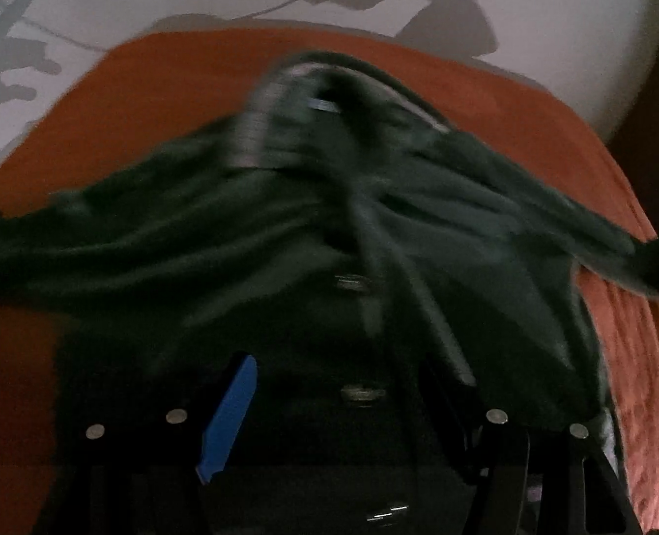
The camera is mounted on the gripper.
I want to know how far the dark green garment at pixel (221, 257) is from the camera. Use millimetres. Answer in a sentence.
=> Relative to the camera, the dark green garment at pixel (221, 257) sits at a depth of 247 millimetres.
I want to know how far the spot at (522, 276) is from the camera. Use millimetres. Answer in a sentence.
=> Relative to the camera, the spot at (522, 276) sits at a depth of 284 millimetres.
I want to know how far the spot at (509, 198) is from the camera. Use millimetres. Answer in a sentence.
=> Relative to the camera, the spot at (509, 198) sits at a depth of 333 millimetres.
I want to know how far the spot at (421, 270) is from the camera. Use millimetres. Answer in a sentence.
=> Relative to the camera, the spot at (421, 270) sits at a depth of 276 millimetres.
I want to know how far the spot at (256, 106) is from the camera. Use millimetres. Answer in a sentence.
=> Relative to the camera, the spot at (256, 106) sits at a depth of 309 millimetres.
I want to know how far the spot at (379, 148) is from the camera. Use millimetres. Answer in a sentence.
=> Relative to the camera, the spot at (379, 148) sits at a depth of 315 millimetres.
